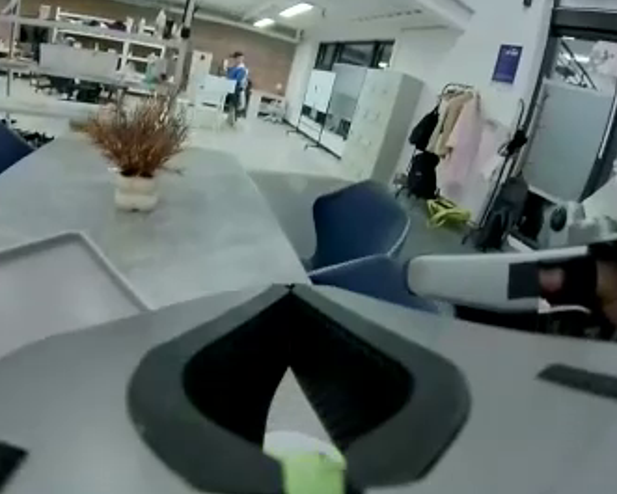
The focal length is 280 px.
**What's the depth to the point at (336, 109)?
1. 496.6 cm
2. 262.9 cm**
1.

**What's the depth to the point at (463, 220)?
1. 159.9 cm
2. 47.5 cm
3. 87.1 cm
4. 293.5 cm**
4.

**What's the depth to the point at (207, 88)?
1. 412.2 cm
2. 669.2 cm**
1.

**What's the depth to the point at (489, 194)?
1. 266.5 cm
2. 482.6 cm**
1.

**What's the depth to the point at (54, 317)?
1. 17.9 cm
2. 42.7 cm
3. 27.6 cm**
3.

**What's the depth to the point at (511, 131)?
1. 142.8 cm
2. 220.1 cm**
2.

